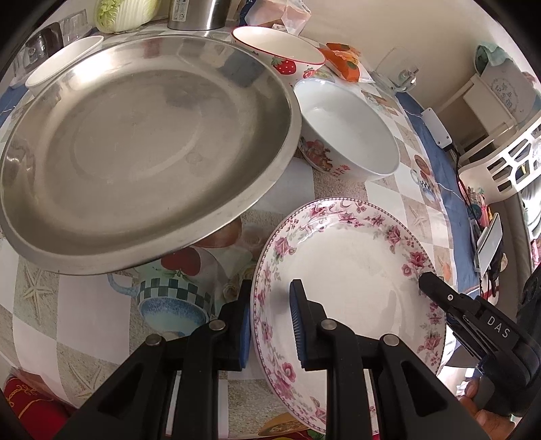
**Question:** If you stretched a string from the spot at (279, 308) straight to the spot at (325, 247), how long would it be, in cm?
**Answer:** 5.9 centimetres

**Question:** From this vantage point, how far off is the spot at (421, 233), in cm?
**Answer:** 21.9 centimetres

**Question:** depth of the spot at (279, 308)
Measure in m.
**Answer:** 0.123 metres

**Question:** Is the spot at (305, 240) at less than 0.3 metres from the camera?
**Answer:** yes

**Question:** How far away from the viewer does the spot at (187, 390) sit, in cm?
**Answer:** 4.5 centimetres

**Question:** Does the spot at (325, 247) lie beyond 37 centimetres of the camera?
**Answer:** no

